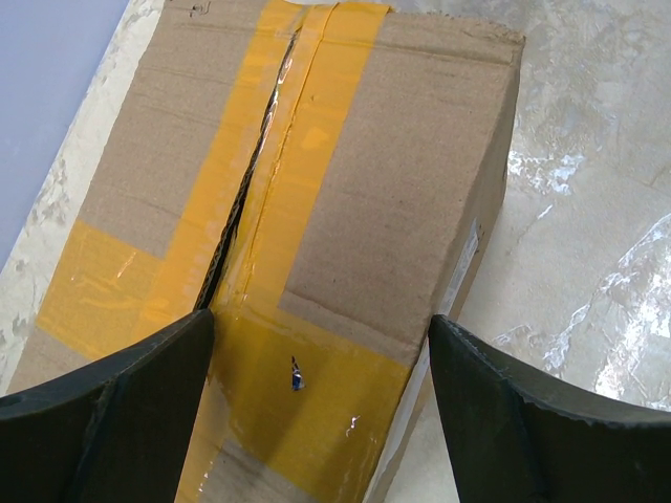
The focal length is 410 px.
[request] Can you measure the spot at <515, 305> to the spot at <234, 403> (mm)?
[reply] around 208 mm
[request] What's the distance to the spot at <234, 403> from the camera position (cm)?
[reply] around 13.3 cm
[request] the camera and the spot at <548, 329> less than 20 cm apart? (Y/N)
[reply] N
